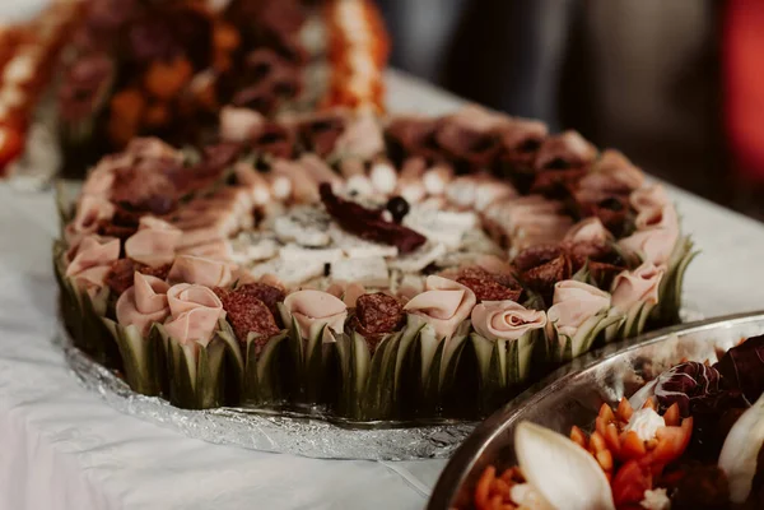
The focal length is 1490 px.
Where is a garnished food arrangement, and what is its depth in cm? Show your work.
Location: (364, 264)
Edge pixels: (59, 274), (690, 249)
Apparent span = sqrt((690 - 59)**2 + (274 - 249)**2) = 631 px
Physical span ~ 41.0 cm
Depth = focal length * physical span / apparent span = 1490 * 41.0 / 631 = 96.8 cm
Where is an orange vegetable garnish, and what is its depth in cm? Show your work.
Location: (636, 445)
Edge pixels: (578, 431), (688, 443)
Apparent span = sqrt((688 - 578)**2 + (443 - 431)**2) = 111 px
Physical span ~ 5.9 cm
Depth = focal length * physical span / apparent span = 1490 * 5.9 / 111 = 79.2 cm
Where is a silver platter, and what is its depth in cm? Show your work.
Location: (274, 422)
Edge pixels: (71, 369), (450, 453)
Apparent span = sqrt((450 - 71)**2 + (453 - 369)**2) = 388 px
Physical span ~ 22.8 cm
Depth = focal length * physical span / apparent span = 1490 * 22.8 / 388 = 87.6 cm
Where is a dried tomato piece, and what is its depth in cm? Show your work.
Location: (369, 222)
Edge pixels: (321, 198), (418, 246)
Apparent span = sqrt((418 - 321)**2 + (246 - 198)**2) = 108 px
Physical span ~ 7.3 cm
Depth = focal length * physical span / apparent span = 1490 * 7.3 / 108 = 100.7 cm
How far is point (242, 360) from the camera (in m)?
0.878
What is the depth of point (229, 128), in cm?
116.6
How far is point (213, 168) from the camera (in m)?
1.102
